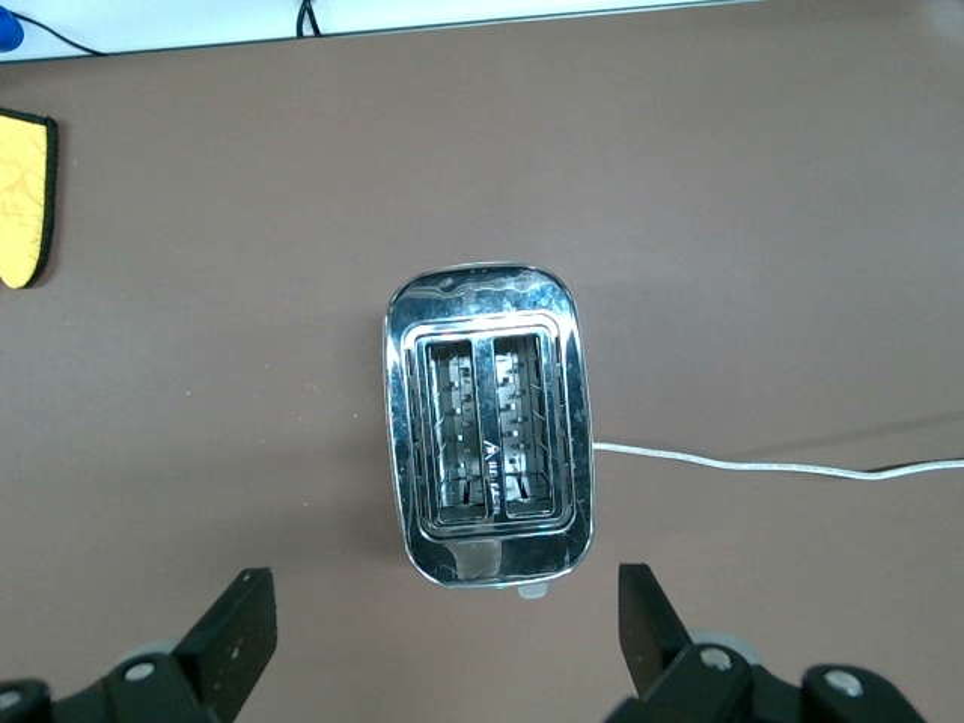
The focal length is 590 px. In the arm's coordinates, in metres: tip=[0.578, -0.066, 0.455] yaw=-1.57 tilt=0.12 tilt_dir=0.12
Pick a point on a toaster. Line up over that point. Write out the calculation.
Toaster: at (485, 422)
Spot straight below the gripper: (474, 437)
Error right in the image: about 0.010 m
Error up in the image: about 0.015 m
Image right, in the arm's axes = (cos(yaw), sin(yaw)) = (cos(-1.57), sin(-1.57)) = (0.001, -1.000)
Image up, in the arm's axes = (-sin(yaw), cos(yaw)) = (1.000, 0.001)
Move = error right * image right + error up * image up = 0.010 * (0.001, -1.000) + 0.015 * (1.000, 0.001) = (0.015, -0.010) m
Target = tip + move = (0.578, -0.066) + (0.015, -0.010) = (0.593, -0.076) m
Length of the move = sqrt(0.015^2 + (-0.010)^2) = 0.018 m
Already lined up (within 0.02 m)? 0.018 < 0.02, so yes
